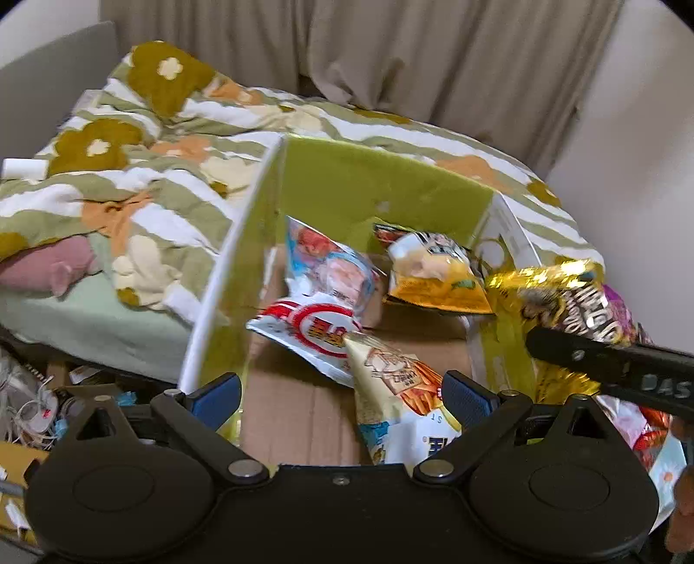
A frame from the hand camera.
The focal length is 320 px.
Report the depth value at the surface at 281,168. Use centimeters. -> Roughly 28.6 cm from the viewpoint.
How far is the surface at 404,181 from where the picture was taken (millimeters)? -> Roughly 313 mm from the viewpoint.
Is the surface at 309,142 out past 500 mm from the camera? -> no
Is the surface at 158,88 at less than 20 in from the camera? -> no
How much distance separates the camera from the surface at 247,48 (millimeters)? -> 956 mm.
